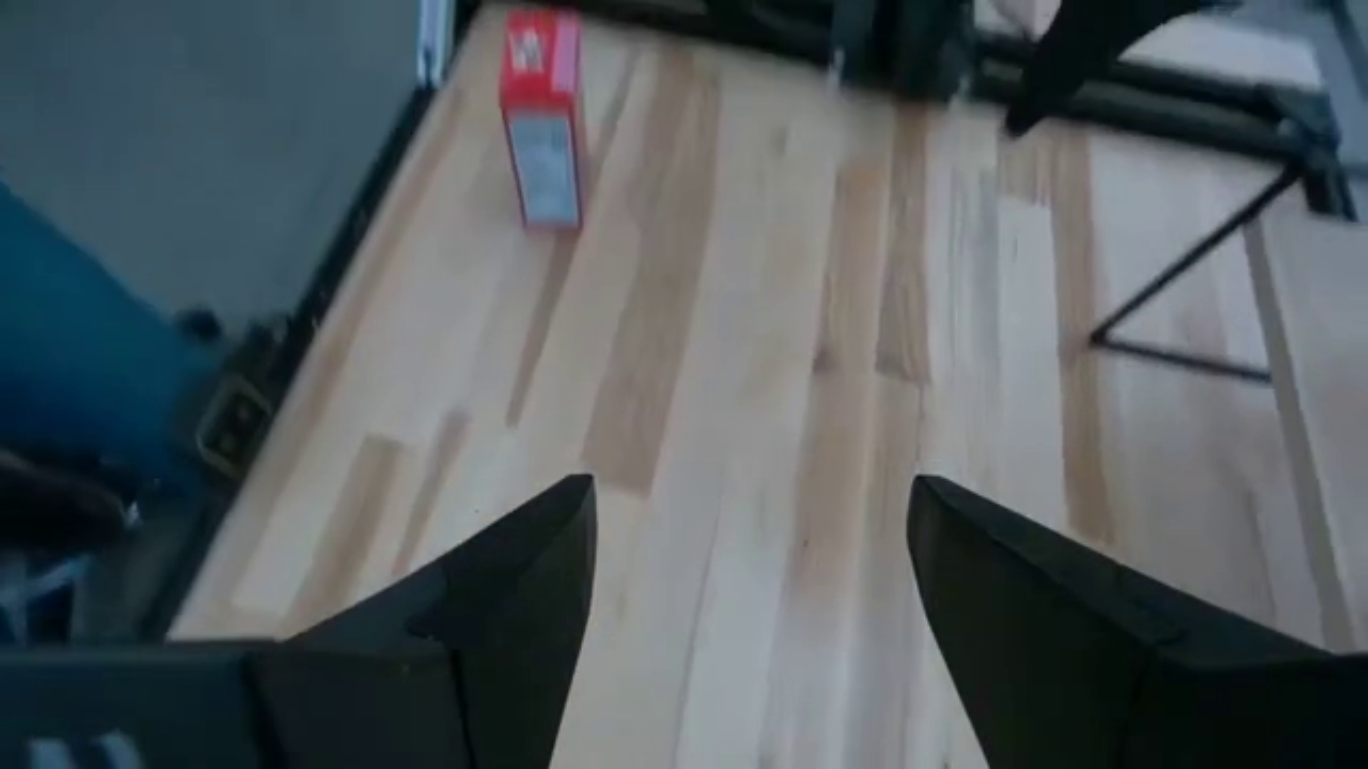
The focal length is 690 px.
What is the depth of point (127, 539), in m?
0.370
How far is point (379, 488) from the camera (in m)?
0.408
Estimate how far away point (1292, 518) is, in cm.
45.6
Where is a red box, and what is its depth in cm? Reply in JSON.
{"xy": [539, 77], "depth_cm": 39.6}
